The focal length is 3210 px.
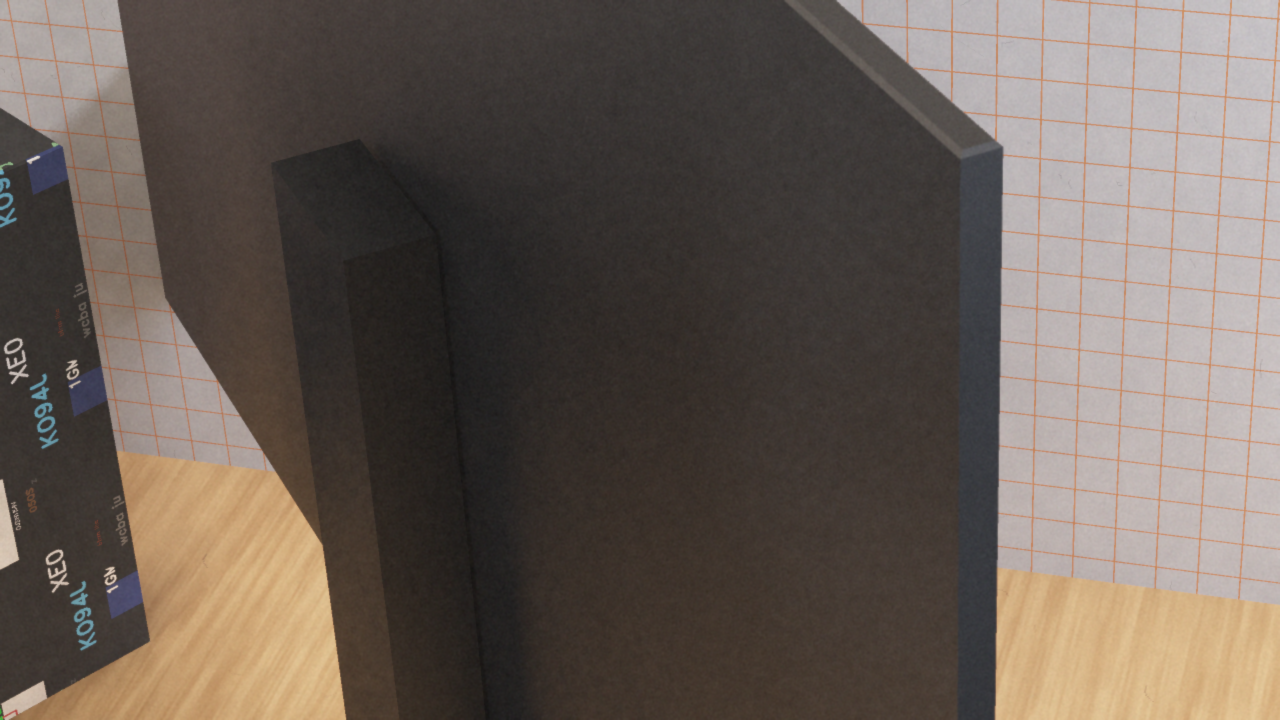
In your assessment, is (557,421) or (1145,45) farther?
(1145,45)

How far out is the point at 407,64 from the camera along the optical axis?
2.612 feet

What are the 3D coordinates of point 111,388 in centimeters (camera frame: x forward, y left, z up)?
(120.8, 19.9, -1.1)

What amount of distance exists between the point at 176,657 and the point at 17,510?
0.09m

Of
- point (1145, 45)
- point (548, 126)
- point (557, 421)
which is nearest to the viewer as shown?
point (548, 126)

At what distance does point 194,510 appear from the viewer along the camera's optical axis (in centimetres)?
119.0

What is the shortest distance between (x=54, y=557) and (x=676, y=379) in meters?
0.46

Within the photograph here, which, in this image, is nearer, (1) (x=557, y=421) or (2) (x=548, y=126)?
(2) (x=548, y=126)

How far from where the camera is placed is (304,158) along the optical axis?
0.84m

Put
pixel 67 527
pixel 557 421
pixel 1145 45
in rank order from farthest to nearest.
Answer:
pixel 67 527
pixel 1145 45
pixel 557 421

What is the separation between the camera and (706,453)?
0.67 metres

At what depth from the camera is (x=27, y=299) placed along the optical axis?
1028 mm

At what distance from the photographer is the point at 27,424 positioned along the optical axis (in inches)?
41.29

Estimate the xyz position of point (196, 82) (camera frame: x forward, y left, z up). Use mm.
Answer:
(1021, 141, 88)

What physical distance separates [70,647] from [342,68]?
32.6 cm

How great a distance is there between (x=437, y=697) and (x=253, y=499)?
0.32 metres

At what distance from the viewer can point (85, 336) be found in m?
1.05

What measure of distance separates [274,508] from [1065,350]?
0.31m

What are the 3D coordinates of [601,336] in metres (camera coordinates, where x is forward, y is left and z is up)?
(0.715, 0.009, 0.005)

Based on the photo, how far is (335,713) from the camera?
109.0 cm

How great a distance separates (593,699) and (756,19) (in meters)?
0.27

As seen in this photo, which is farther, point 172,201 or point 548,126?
point 172,201

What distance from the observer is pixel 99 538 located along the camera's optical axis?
3.578ft
